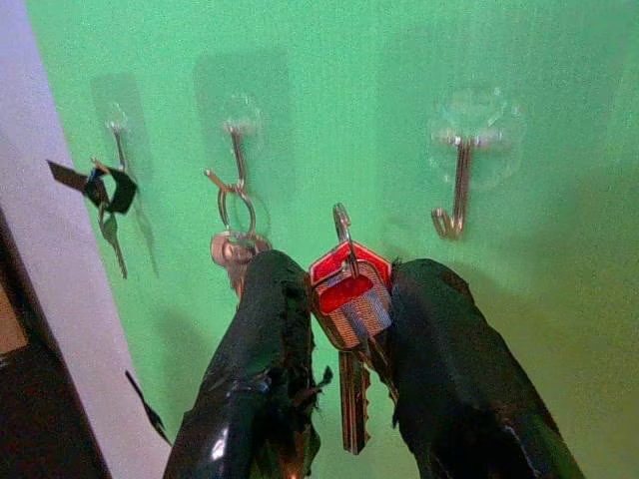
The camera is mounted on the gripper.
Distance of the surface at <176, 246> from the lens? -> Approx. 25.3 cm.
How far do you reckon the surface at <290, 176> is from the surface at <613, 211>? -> Approx. 11.1 cm.
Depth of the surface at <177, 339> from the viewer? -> Approx. 30.2 cm.
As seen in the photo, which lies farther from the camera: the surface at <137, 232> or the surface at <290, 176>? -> The surface at <137, 232>.
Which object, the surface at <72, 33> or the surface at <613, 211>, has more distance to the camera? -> The surface at <72, 33>.
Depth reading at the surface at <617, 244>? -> Approx. 10.4 cm.
